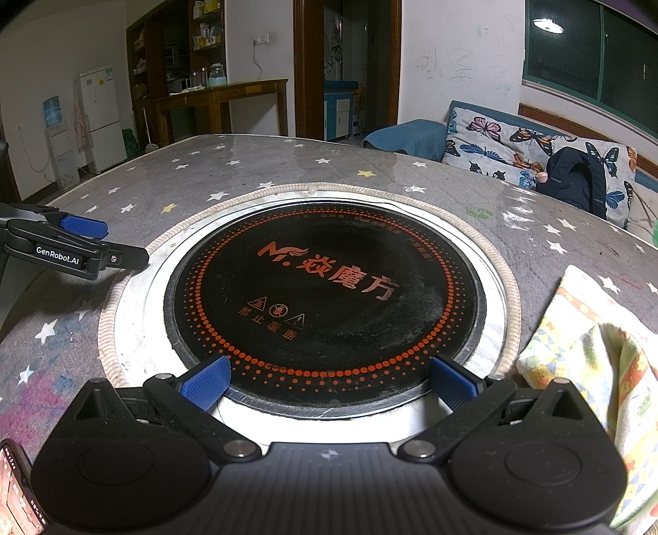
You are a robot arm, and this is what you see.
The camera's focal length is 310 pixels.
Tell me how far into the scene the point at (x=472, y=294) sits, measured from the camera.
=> roughly 19.4 centimeters
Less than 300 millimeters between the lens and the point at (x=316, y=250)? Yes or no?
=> yes
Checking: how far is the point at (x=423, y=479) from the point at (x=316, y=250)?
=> roughly 19.6 centimeters
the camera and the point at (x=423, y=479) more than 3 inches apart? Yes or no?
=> no
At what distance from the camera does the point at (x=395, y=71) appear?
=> roughly 149.7 centimeters
